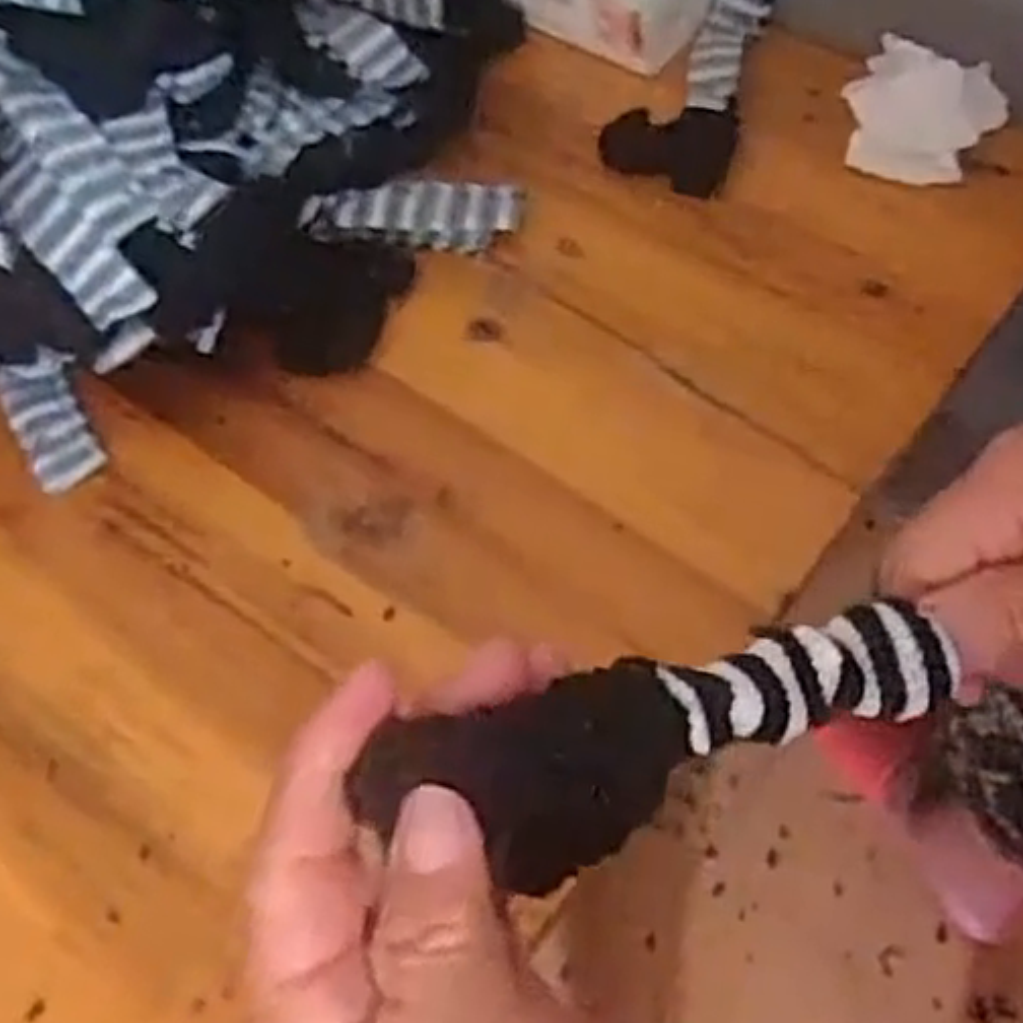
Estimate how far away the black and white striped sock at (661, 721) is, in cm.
31.6
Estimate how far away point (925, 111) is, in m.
0.770
